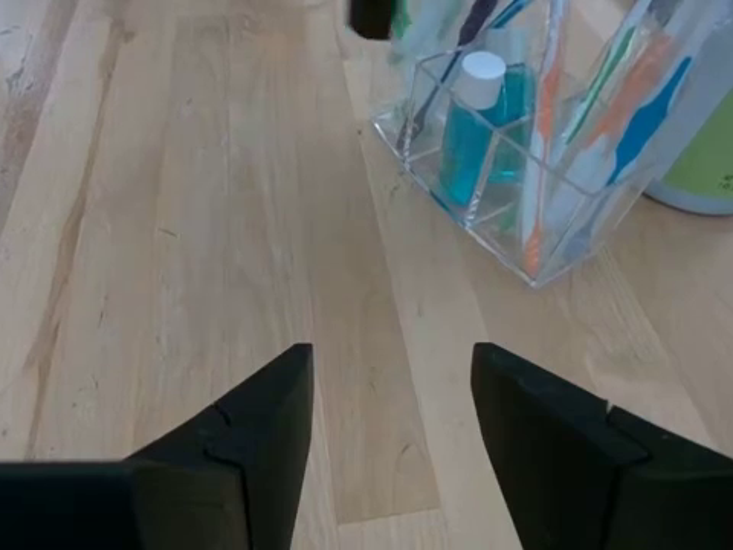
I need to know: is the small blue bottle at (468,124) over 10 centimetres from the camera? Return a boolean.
True
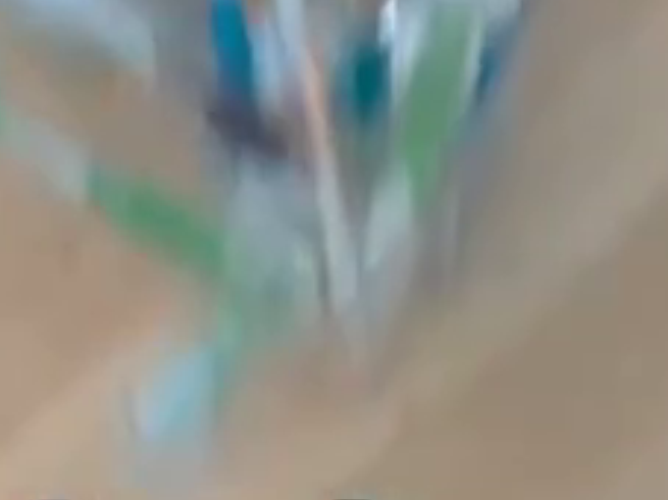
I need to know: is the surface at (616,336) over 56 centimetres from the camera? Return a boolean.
False
